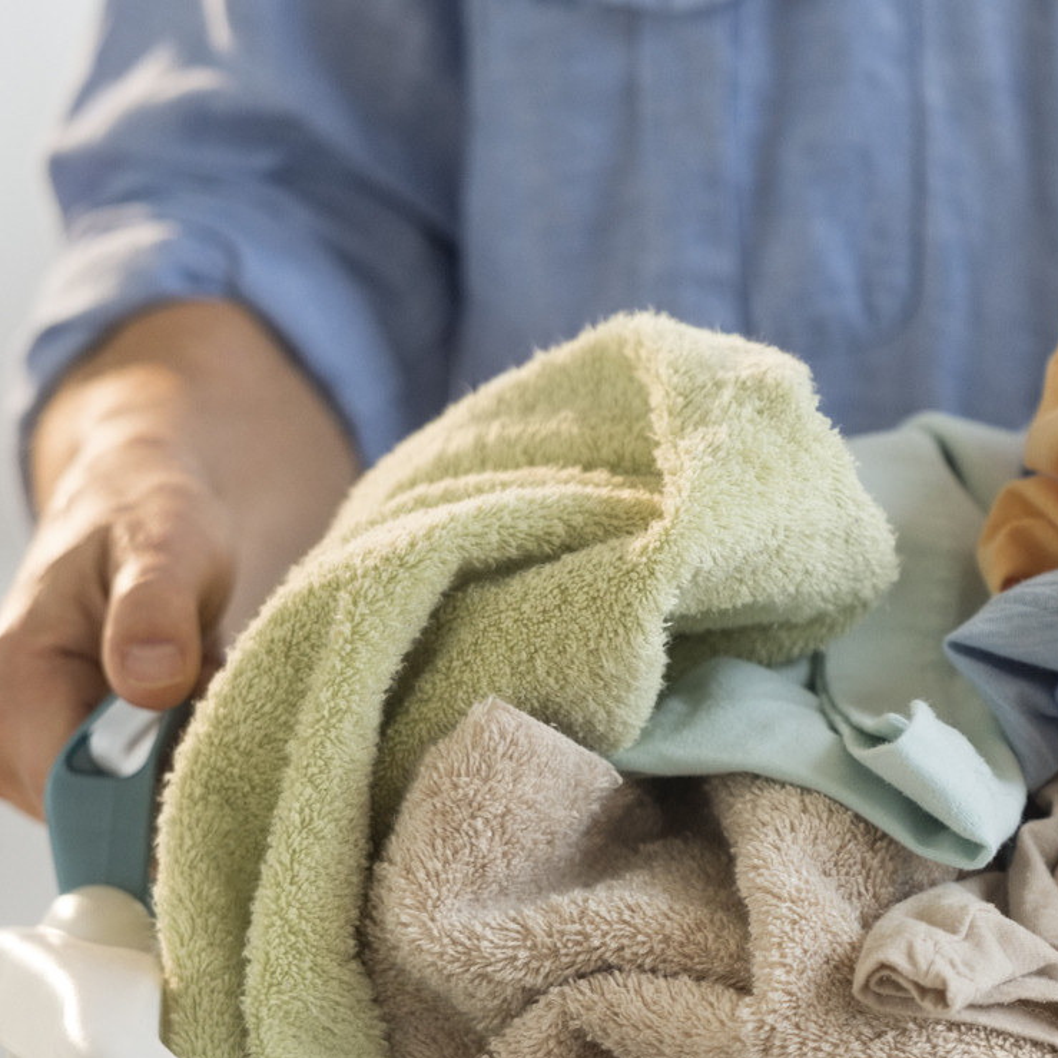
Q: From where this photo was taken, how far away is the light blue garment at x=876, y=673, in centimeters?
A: 75.6 centimeters
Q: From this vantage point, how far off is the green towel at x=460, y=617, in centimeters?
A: 68.9 centimeters
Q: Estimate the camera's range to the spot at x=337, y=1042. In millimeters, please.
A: 674 millimeters
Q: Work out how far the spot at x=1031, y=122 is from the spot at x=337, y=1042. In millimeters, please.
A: 518 millimeters
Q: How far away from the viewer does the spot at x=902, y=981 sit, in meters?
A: 0.633 meters
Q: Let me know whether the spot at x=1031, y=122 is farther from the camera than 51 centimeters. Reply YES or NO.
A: YES
